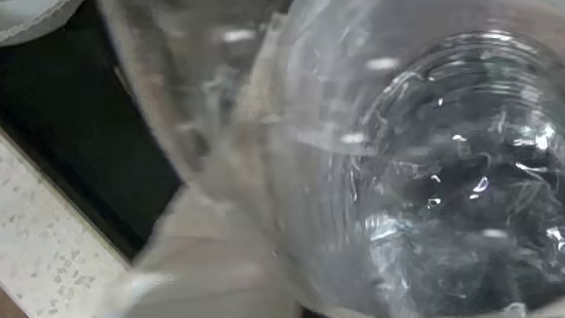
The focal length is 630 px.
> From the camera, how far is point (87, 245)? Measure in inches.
9.6 inches
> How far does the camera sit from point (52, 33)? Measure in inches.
10.9 inches
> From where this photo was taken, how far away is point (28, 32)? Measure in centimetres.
26.5 centimetres
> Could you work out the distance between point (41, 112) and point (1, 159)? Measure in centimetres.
2.5 centimetres
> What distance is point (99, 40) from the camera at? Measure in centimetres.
26.4 centimetres
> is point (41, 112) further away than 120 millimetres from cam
Yes
